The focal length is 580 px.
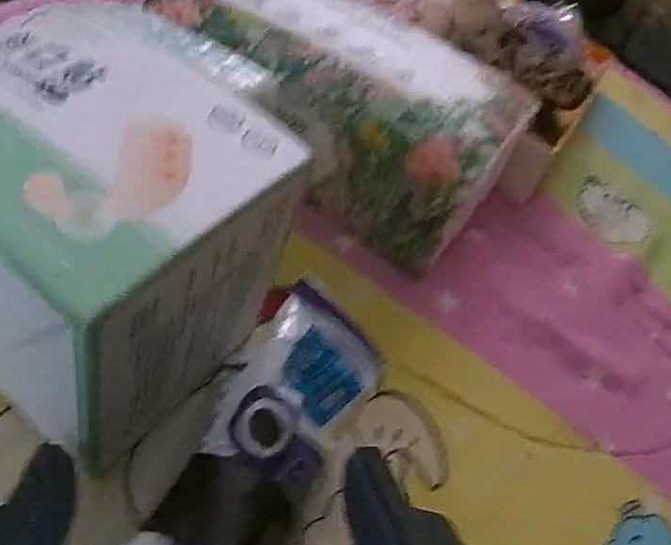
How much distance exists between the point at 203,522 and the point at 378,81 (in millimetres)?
144

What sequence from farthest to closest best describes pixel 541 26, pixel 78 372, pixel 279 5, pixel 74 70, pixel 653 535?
pixel 541 26 > pixel 279 5 > pixel 653 535 > pixel 74 70 > pixel 78 372

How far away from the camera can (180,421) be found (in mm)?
141

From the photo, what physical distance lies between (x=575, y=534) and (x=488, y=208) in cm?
14.5

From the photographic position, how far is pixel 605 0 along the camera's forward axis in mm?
1034

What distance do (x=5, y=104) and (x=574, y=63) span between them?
0.32 m

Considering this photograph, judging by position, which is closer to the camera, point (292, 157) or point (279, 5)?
point (292, 157)

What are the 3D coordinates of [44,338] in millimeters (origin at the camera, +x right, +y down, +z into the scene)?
(-49, 11, 90)

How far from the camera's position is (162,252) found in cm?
9.2

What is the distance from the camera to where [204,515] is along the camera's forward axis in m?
0.10

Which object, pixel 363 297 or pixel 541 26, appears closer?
pixel 363 297

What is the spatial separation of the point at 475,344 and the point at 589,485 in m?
0.06

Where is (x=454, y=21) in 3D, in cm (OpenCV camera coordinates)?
(7.0, -13.7, 29.9)

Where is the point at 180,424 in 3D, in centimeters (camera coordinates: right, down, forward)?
(-3.8, 3.8, 14.0)

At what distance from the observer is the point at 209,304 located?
4.60 inches

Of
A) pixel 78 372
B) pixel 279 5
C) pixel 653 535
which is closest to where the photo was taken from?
pixel 78 372

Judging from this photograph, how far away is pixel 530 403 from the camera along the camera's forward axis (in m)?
0.19

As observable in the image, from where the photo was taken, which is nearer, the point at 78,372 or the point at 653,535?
the point at 78,372

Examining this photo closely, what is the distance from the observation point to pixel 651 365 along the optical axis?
22.9cm

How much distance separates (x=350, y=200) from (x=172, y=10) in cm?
9.8

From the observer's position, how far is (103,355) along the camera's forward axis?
89 millimetres

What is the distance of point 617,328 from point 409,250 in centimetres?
10.9

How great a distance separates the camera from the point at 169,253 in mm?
93
